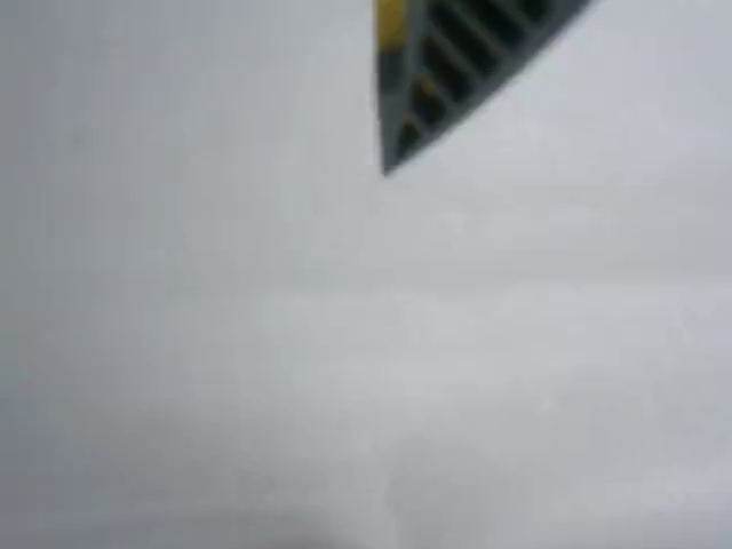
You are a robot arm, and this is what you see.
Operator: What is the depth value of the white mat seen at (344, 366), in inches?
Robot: The camera is 7.6 inches from the white mat seen at (344, 366).
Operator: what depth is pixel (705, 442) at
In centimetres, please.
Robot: I'd say 18.8 centimetres.
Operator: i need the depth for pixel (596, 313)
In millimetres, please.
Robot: I'd say 184 millimetres.
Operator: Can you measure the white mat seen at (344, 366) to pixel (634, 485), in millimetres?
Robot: About 115 millimetres, straight-line.
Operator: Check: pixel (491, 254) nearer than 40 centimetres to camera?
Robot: yes
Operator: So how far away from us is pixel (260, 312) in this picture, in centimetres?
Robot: Estimated at 19.2 centimetres.
